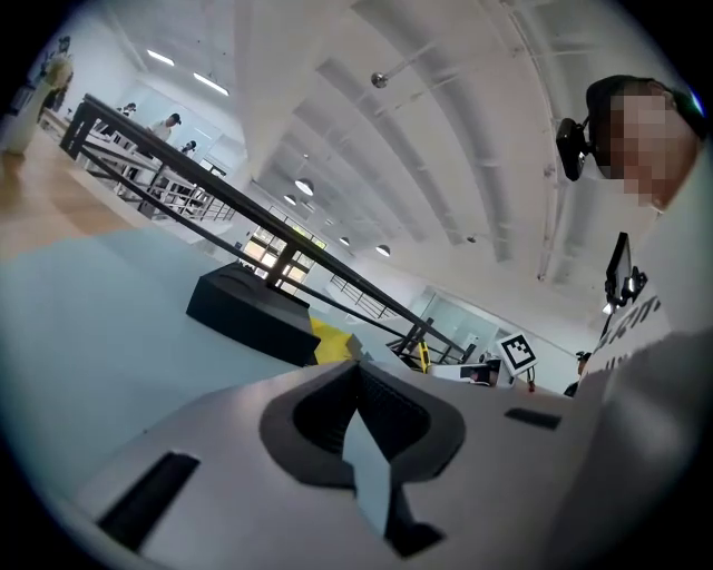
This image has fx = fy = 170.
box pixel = x=251, y=311
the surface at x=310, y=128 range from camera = 3.21 m
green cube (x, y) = not in the image
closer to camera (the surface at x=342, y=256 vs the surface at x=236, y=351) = the surface at x=236, y=351
